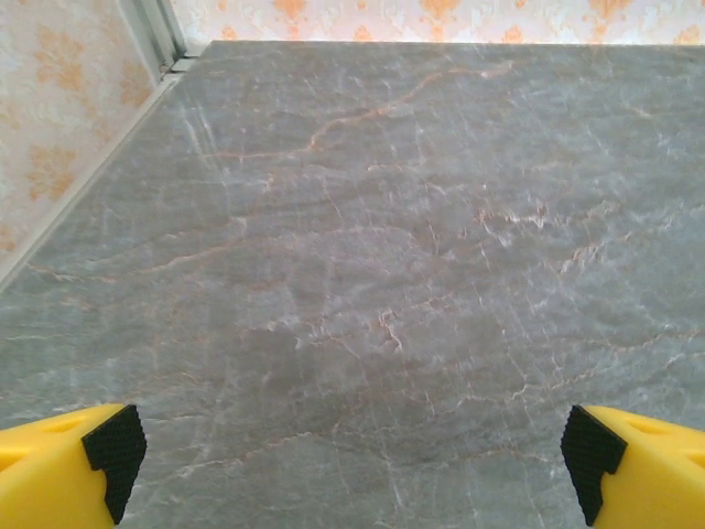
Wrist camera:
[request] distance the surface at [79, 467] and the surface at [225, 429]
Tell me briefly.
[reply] 12.1 cm
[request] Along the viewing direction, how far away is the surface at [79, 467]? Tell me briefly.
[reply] Depth: 7.4 cm.
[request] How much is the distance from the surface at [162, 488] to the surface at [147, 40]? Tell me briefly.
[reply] About 43.2 cm.
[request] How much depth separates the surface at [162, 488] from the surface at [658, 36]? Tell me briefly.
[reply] Depth difference is 19.4 cm.
